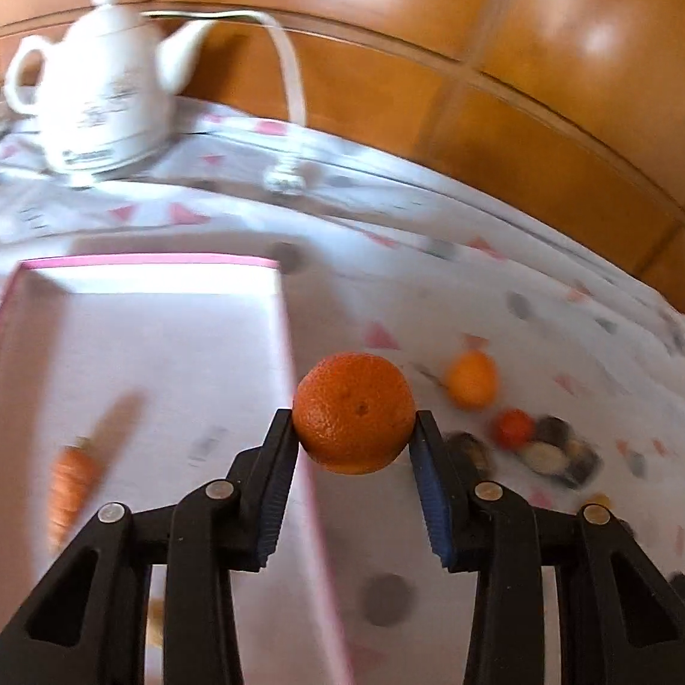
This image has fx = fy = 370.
Does nudging the white kettle on its right side, as the camera sees it, move it closer or farther, relative to the small orange fruit at (353, 409)? -> farther
Starting from the centre of the picture, which direction leads toward the white kettle, left or right? -> left
For the carrot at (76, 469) to be deleted by the crop, which half of the frame should be trimmed off, right or left? -> left
Which border of the image, right or left, is farther from the carrot? -> right
Suppose the image is rotated 180 degrees. Which of the white kettle or the small orange fruit at (353, 409) would end up nearer the bottom edge? -> the white kettle
